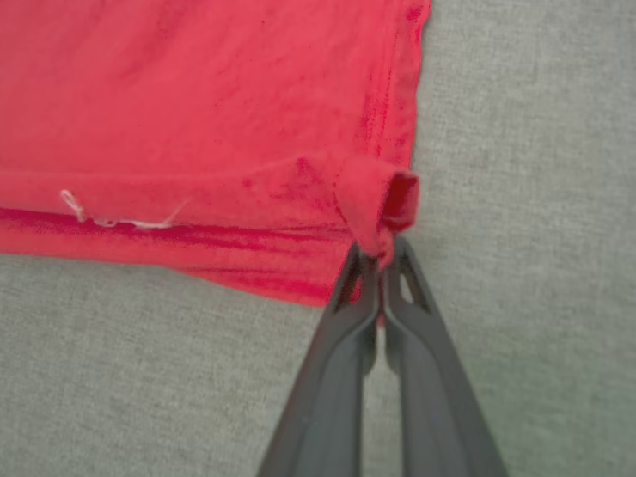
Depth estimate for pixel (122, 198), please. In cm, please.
16.4
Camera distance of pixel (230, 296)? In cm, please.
16.0
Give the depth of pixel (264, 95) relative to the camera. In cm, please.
18.0
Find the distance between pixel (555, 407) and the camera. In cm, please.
12.3
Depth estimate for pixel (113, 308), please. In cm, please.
17.3
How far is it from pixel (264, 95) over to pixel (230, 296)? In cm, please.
8.3
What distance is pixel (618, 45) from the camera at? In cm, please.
15.3
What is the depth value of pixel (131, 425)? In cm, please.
15.9
